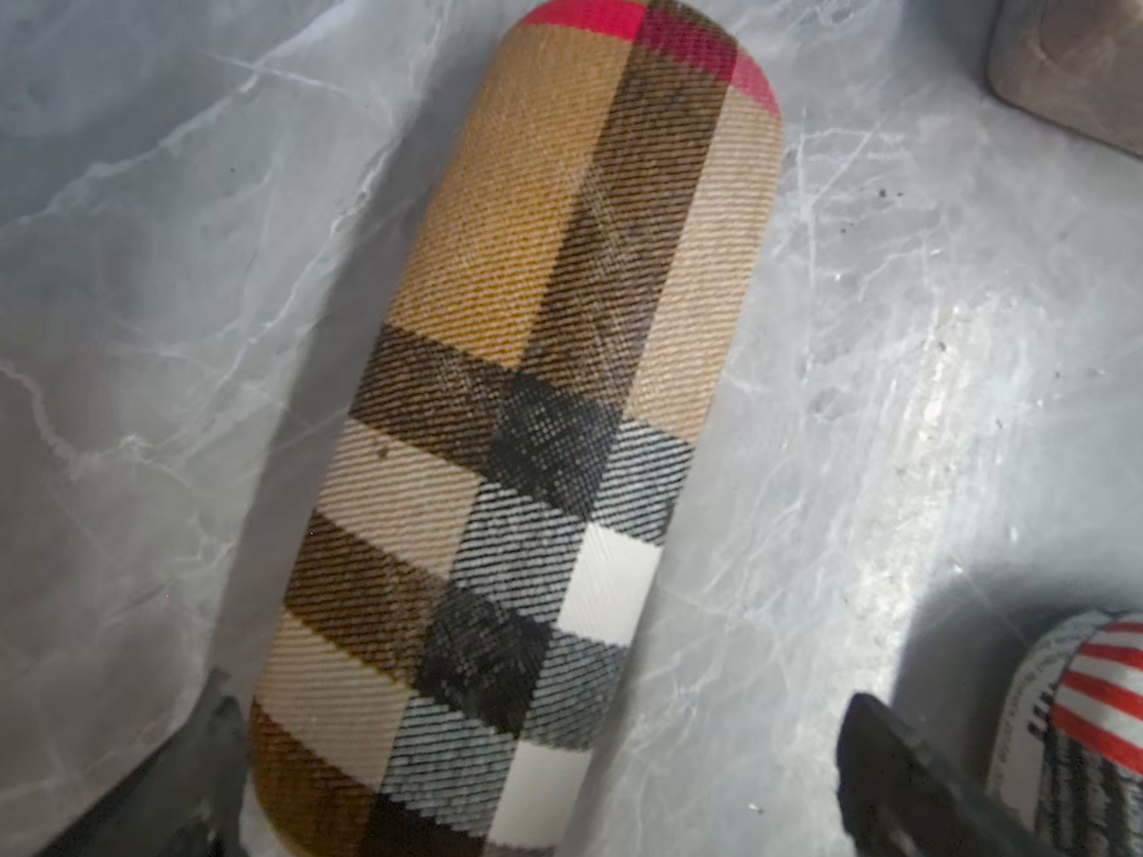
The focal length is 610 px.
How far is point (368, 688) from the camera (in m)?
0.10
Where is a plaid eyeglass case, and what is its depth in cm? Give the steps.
Position in the image: (484, 538)
Edges: (354, 399), (673, 505)
Span in pixels = √((673 − 354)² + (505 − 399)²) = 336 px
Real span ≈ 5.7 cm
Distance from the camera = focal length × real span / span in pixels = 610 × 5.7 / 336 = 10.3 cm
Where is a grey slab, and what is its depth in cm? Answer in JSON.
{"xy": [69, 147], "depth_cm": 13.9}
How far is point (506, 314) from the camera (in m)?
0.10
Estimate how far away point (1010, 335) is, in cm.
13.8
